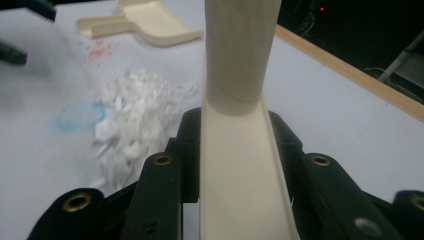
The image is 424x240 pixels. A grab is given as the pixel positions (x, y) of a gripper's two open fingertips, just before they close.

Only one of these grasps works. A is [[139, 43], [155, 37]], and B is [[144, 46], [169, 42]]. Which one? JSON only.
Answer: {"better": "A", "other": "finger_hits_object"}

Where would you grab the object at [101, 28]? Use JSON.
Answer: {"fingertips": [[124, 34], [148, 29]]}

